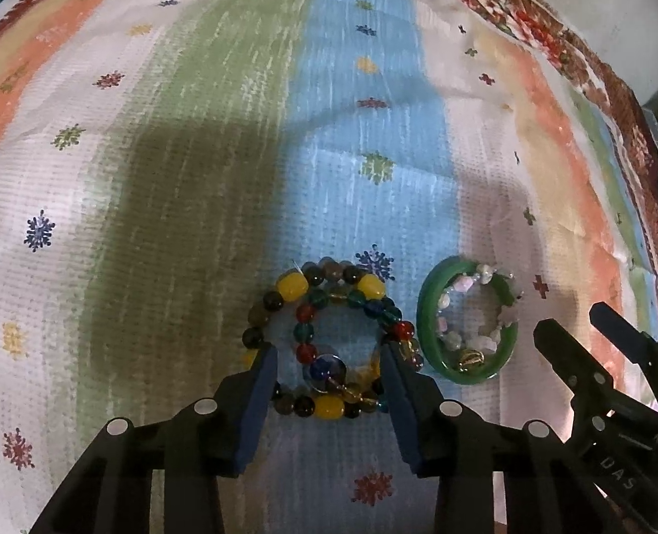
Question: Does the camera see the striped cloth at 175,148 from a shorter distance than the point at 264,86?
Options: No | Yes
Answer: Yes

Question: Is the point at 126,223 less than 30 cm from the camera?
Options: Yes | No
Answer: Yes

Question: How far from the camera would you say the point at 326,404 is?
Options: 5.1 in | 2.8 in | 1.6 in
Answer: 5.1 in

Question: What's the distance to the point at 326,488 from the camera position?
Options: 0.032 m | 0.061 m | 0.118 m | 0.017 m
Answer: 0.118 m

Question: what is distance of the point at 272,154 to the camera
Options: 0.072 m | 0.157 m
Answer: 0.157 m

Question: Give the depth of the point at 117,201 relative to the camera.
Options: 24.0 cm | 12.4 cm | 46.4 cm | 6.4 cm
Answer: 12.4 cm

